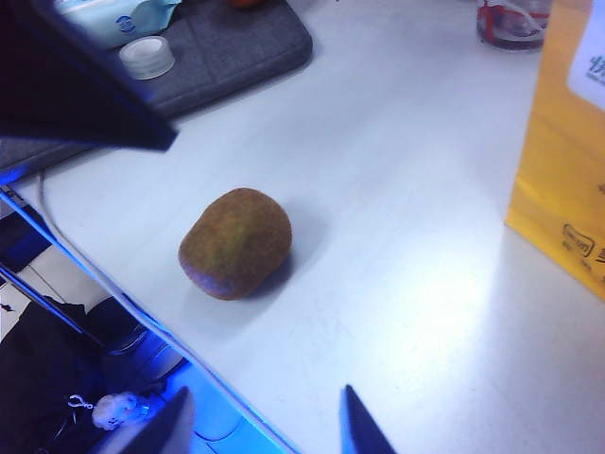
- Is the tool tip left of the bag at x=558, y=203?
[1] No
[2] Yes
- [2]
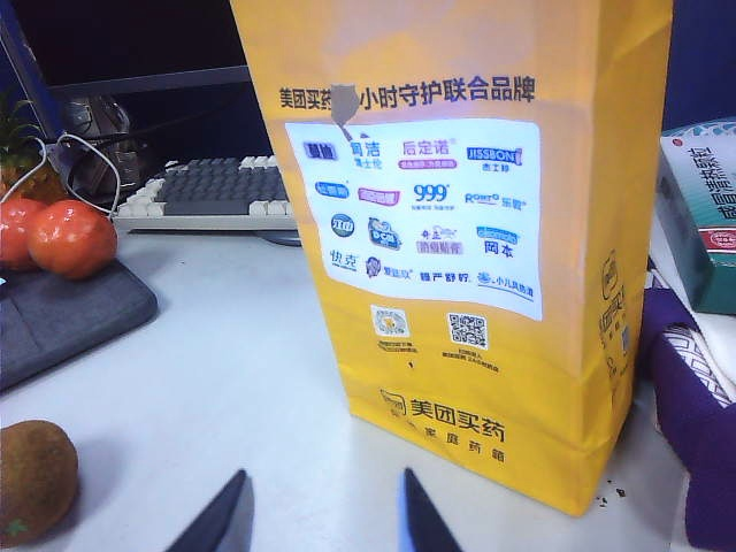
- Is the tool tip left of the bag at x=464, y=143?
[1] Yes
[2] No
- [1]
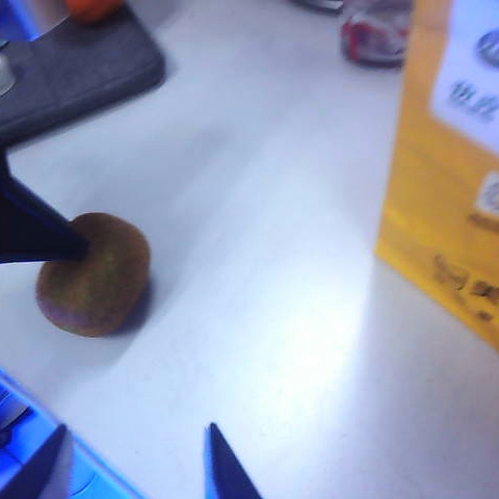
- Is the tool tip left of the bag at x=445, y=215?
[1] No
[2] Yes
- [2]
